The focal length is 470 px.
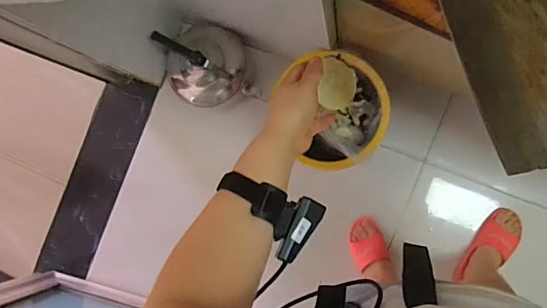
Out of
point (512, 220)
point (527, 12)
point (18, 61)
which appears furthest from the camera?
point (18, 61)

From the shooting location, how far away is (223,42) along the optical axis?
4.295ft

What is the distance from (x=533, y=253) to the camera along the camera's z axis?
1296mm

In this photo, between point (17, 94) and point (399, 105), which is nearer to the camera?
point (399, 105)

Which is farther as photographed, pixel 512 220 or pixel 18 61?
pixel 18 61

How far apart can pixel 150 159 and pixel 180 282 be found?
118.7cm

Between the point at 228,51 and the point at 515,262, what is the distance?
102.0 centimetres

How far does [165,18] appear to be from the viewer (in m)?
1.415

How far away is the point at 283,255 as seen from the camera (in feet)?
1.536

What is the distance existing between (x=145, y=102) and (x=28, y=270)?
27.35 inches

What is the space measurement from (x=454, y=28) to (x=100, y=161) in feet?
4.661

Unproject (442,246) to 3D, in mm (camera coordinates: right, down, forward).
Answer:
(482, 264, 1319)

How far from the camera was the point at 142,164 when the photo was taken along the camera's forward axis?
1.535m

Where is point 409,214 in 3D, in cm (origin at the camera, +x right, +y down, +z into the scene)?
(39.3, 17.6, 133.9)

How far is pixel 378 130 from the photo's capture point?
1.095 meters

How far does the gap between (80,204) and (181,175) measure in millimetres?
346

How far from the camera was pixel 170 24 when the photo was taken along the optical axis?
1.435 m

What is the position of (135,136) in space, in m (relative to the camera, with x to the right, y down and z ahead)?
(-0.445, -0.056, 1.506)

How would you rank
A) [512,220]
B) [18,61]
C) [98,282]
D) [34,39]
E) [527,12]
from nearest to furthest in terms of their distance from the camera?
[527,12], [34,39], [512,220], [98,282], [18,61]

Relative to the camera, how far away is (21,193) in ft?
5.521

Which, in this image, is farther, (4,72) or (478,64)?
(4,72)

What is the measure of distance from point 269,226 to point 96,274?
1.255m

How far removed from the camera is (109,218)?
1.529m
